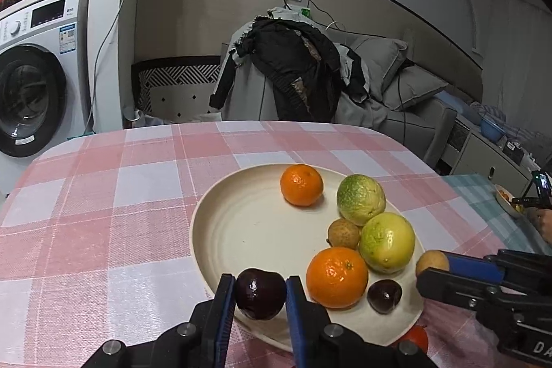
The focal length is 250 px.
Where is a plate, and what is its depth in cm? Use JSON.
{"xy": [243, 224], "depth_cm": 21.4}
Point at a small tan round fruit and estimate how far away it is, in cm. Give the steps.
Pixel: (342, 233)
Edges: (327, 231), (360, 235)
Apparent size = √((360 - 327)² + (235 - 231)²) = 33 px
True size ≈ 2.7 cm
Distance from the camera = focal length × true size / apparent size = 250 × 2.7 / 33 = 20.5 cm
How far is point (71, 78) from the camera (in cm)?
61.5
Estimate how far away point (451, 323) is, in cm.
16.0
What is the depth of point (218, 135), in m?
0.354
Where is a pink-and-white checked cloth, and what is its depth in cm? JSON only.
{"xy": [85, 258], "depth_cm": 16.7}
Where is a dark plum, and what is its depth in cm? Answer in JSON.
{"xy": [261, 291], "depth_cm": 11.3}
